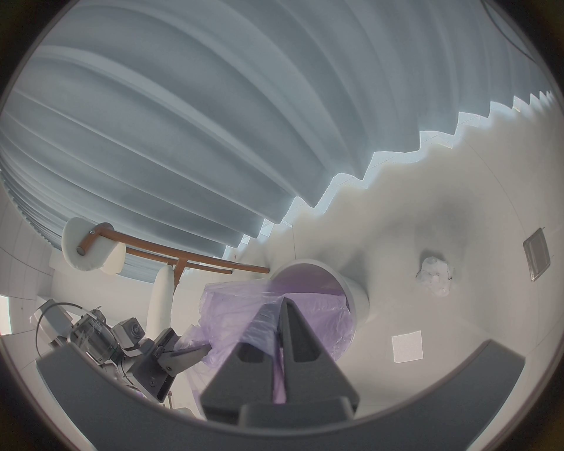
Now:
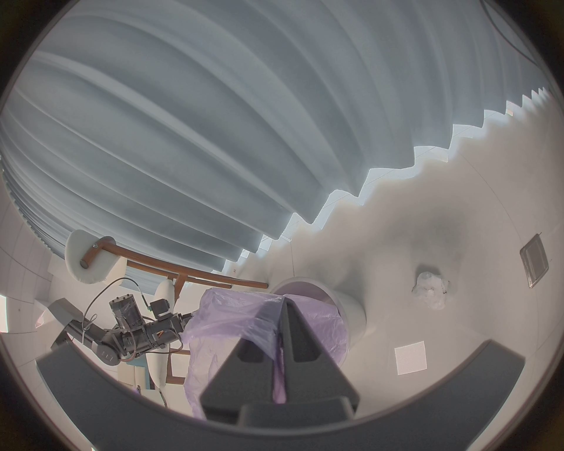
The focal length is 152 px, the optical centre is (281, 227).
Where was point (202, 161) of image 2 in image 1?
[202, 142]
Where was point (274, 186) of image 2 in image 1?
[276, 167]
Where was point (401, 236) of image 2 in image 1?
[406, 221]
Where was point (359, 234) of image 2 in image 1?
[363, 218]
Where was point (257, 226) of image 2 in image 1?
[258, 210]
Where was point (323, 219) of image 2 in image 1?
[326, 203]
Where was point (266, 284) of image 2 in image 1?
[267, 269]
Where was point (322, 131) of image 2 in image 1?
[328, 110]
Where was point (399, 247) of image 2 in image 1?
[403, 232]
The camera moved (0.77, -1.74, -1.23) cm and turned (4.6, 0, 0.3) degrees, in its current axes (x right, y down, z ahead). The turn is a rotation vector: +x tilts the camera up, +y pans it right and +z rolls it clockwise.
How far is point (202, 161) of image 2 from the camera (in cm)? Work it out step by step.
Same point in image 1: (202, 142)
Lens distortion: too large to triangulate
Estimated depth: about 44.1 cm
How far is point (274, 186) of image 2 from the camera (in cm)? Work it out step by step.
Same point in image 1: (276, 167)
Lens distortion: small
Without the rotation = (276, 167) rotated by (-4.6, 0, -0.3) degrees = (276, 181)
Disparity in y = 181 - 186 = -5 px, too small to triangulate
Estimated depth: about 46.3 cm
